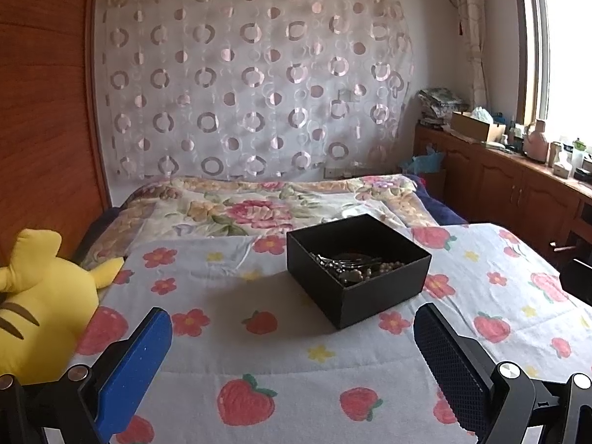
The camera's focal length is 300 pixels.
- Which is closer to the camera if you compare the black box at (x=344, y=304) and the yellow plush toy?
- the black box
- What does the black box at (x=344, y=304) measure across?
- 144 millimetres
